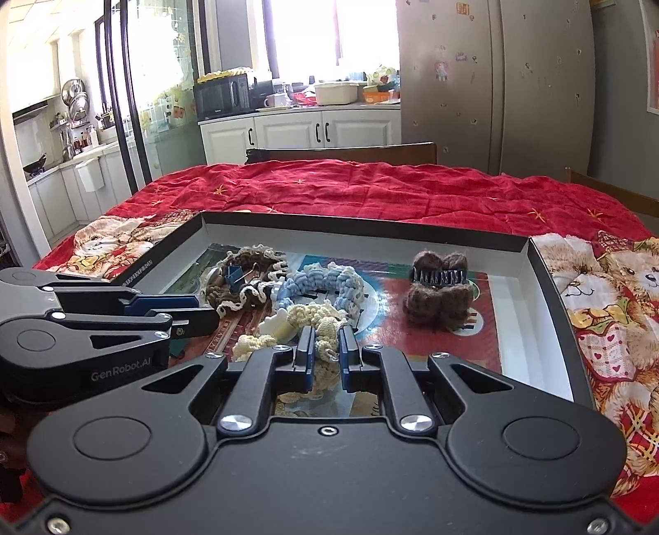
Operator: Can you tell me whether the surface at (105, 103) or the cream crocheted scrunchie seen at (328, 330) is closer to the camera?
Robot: The cream crocheted scrunchie seen at (328, 330).
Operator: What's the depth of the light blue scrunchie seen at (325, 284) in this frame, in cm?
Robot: 21.7 cm.
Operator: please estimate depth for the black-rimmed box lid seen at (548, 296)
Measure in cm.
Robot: 16.5 cm.
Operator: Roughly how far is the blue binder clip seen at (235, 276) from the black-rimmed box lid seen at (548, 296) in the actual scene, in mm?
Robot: 222 mm.
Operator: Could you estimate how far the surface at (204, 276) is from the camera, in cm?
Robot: 25.8 cm.
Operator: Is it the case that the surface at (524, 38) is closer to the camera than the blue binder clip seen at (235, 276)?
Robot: No.
